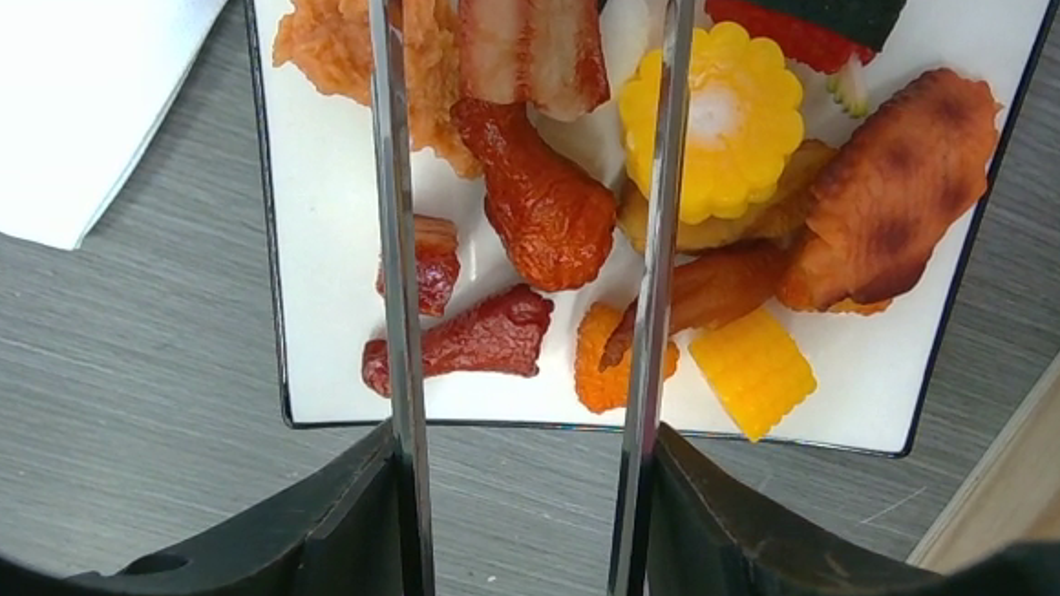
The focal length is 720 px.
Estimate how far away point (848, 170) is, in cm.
18.8
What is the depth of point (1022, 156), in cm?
22.4
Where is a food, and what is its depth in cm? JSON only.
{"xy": [529, 33], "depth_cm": 16.0}
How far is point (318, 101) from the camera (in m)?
0.20
